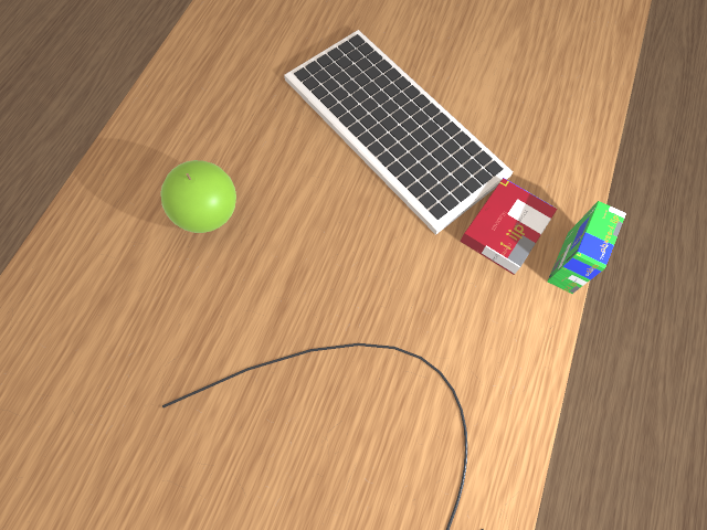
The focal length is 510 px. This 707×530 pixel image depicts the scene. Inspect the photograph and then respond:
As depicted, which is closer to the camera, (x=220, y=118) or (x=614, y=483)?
(x=220, y=118)

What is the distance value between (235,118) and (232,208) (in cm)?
15.8

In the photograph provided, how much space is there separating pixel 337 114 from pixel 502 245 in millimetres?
267

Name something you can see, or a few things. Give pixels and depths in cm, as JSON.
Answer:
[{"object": "keyboard", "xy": [399, 130], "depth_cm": 64.9}, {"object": "box", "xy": [587, 247], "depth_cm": 52.1}]

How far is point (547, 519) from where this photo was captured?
1.206m

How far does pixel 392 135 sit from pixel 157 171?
0.984 ft

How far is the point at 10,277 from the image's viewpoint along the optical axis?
22.93 inches

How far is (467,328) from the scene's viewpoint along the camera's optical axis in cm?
57.0

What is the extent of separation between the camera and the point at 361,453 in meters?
0.518

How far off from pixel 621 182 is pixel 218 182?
4.610 ft

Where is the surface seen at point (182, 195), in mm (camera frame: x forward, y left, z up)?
(544, 182, 74)

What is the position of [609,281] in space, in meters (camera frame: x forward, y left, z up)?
(1.439, -0.722, -0.045)

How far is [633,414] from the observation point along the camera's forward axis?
4.269 ft

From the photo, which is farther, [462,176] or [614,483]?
[614,483]

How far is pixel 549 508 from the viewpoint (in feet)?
3.988

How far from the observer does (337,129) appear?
0.655 m

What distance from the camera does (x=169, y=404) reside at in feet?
1.740

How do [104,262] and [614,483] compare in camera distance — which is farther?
[614,483]
